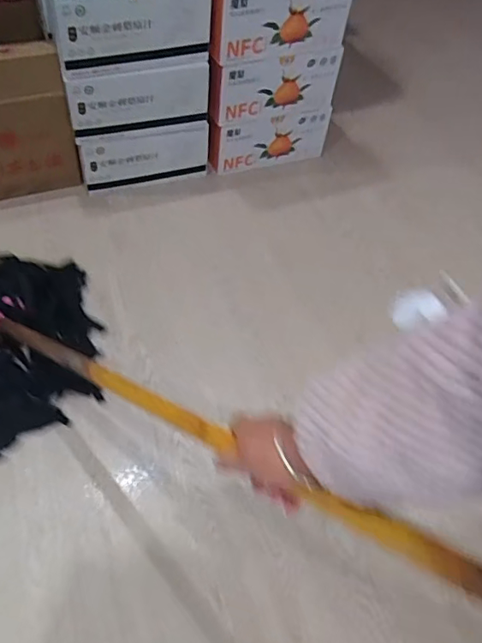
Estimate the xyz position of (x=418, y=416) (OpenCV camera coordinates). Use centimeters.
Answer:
(10.8, 5.8, 33.3)

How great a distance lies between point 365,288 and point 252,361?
10.76 inches

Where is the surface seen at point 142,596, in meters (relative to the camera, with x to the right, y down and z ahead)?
(-0.141, 0.391, 0.765)

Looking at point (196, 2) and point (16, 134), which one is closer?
point (196, 2)

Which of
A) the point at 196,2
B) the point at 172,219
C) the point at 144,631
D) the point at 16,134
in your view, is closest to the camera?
the point at 144,631

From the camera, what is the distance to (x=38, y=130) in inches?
44.71

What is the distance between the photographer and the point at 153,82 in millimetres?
1096

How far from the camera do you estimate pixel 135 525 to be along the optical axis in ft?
2.70

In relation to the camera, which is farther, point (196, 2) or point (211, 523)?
point (196, 2)

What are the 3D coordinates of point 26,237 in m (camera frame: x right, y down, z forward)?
(-0.478, -0.186, 1.146)

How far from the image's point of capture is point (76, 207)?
1.25 metres

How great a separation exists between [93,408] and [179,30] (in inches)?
30.18

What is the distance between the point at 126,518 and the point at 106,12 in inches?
35.27

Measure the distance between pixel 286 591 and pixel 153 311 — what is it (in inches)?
21.73

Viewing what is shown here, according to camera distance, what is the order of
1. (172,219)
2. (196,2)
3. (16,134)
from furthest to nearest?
(172,219) > (16,134) > (196,2)

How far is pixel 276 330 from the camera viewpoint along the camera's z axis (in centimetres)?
102.6

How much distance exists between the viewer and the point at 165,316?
1.05 metres

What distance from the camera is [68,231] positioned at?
118.7cm

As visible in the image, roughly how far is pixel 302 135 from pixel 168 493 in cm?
96.1

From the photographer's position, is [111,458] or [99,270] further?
[99,270]

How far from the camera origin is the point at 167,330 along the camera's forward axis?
3.412 feet

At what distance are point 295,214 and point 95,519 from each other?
87.8 centimetres

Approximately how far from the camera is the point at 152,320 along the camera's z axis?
105.5 cm
